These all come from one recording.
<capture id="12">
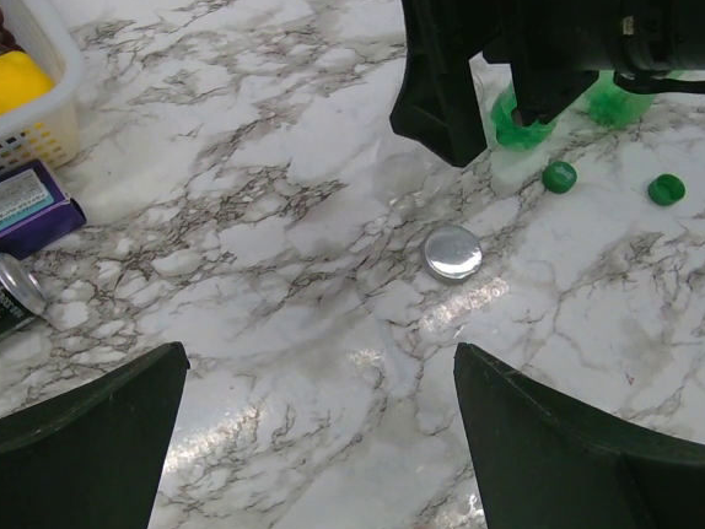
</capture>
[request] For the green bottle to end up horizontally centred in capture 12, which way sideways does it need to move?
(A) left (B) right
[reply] (A)
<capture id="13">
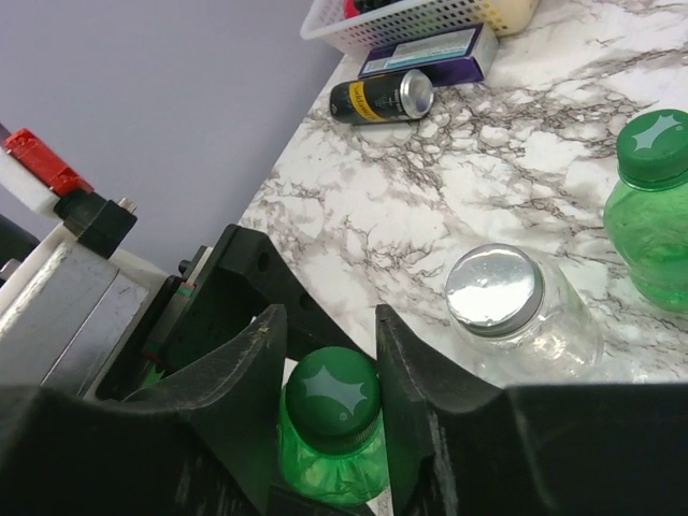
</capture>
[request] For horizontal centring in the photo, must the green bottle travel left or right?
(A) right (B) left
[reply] (B)
